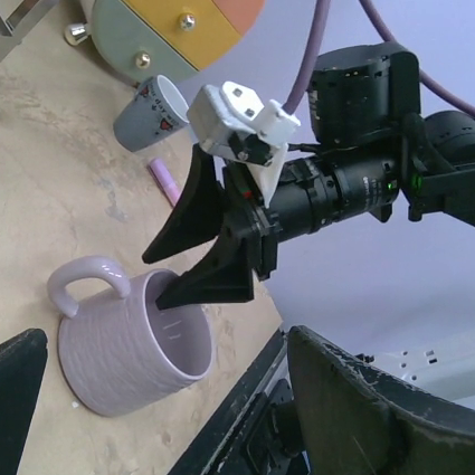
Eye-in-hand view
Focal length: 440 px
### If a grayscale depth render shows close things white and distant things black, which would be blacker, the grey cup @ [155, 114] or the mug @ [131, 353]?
the grey cup

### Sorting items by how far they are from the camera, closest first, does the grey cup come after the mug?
yes

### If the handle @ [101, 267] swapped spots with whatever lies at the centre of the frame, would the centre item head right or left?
left

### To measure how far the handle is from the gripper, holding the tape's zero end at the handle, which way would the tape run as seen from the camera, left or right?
right

